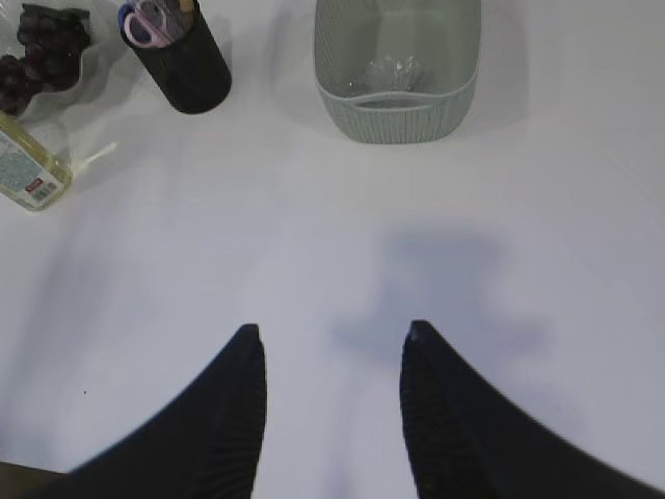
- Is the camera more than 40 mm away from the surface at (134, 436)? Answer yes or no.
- yes
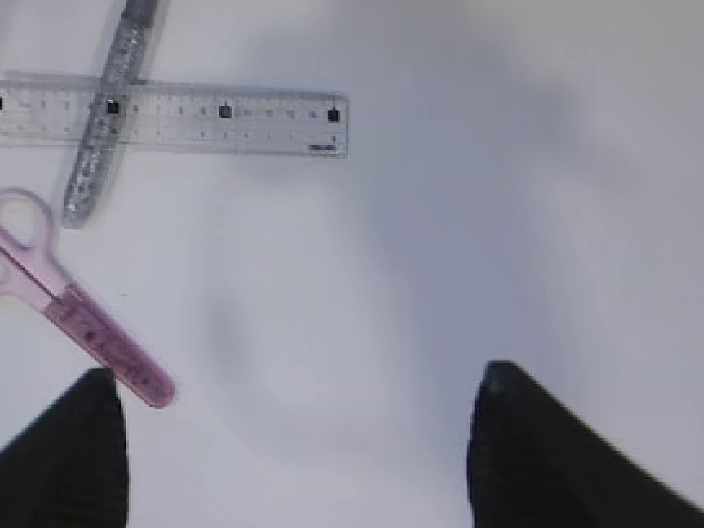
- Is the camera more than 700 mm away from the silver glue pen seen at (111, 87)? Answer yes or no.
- no
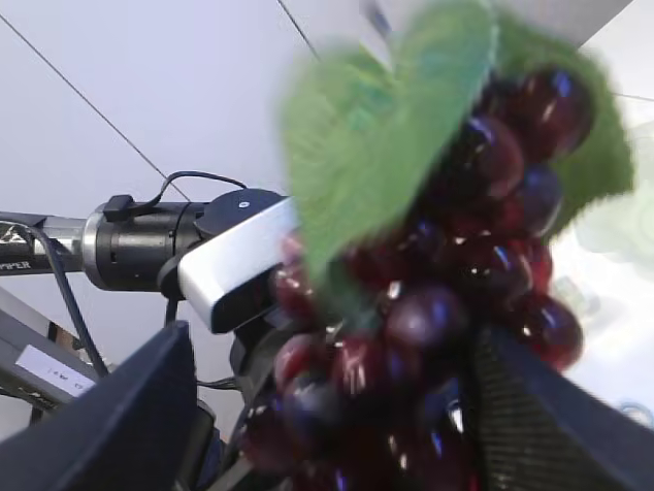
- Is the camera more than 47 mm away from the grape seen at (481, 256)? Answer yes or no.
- yes
